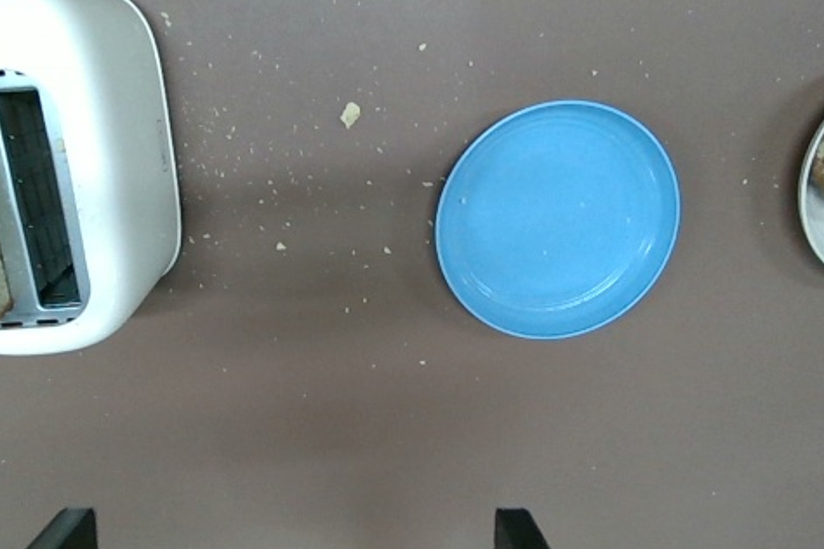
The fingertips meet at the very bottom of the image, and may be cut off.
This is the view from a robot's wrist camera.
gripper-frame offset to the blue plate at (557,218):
19 cm to the right; 7 cm up; 40 cm forward
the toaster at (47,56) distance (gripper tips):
30 cm
